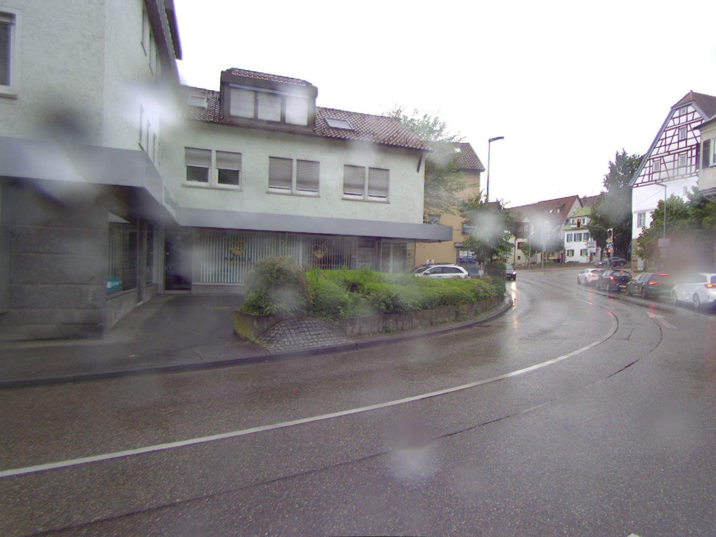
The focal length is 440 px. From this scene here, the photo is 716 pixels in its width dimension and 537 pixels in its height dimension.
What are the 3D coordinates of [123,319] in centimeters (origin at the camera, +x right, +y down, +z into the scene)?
(-545, 114, 1057)

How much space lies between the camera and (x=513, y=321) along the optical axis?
509 inches

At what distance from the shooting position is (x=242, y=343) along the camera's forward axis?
9173 mm

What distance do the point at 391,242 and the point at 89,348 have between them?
1671 cm

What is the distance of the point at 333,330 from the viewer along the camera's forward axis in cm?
994

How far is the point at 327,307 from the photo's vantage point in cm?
1034

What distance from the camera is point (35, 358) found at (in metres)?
7.51

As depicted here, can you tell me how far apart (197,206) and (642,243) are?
42388 millimetres

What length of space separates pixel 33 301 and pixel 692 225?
40.4 m

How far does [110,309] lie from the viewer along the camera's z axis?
1001 cm

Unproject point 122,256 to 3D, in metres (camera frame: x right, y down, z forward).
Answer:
(-9.41, -0.44, 18.17)

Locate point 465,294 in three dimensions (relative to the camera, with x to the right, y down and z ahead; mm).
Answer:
(3574, 821, 14472)

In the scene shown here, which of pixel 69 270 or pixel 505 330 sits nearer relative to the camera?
pixel 69 270

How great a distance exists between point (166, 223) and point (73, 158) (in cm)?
995

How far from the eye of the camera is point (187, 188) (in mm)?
17908

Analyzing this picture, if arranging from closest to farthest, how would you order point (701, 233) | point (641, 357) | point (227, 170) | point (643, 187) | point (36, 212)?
point (641, 357) < point (36, 212) < point (227, 170) < point (701, 233) < point (643, 187)

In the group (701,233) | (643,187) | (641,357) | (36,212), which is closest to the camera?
(641,357)

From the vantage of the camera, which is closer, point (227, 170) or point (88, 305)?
point (88, 305)

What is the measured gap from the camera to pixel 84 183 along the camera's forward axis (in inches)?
346

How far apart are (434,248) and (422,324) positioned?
73.7 ft

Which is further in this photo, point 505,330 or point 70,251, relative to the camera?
point 505,330

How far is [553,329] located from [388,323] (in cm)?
431

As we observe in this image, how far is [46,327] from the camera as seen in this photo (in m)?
8.73
